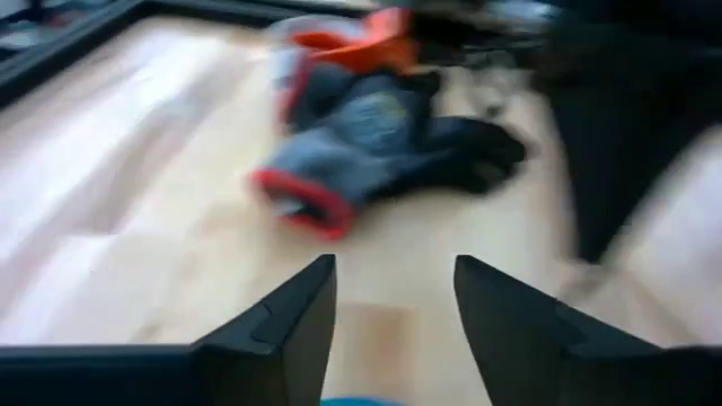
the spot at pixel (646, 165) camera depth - 0.131 metres
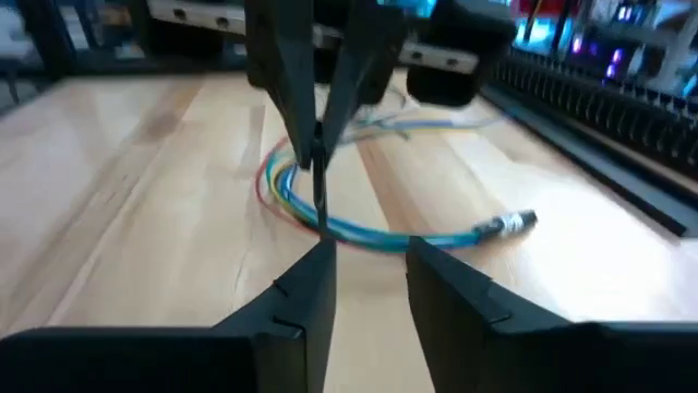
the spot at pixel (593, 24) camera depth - 2.887 metres
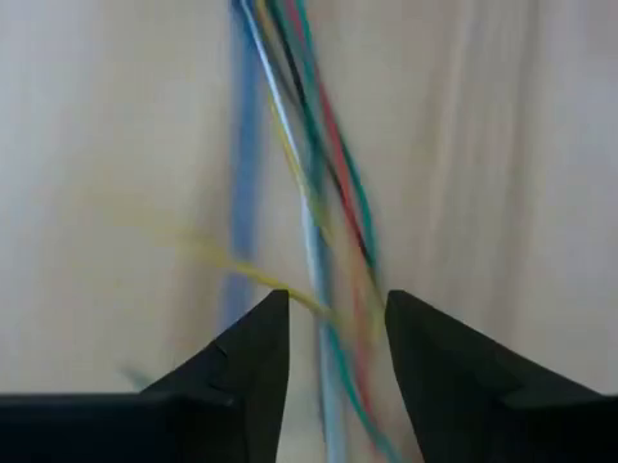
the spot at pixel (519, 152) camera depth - 0.201 metres
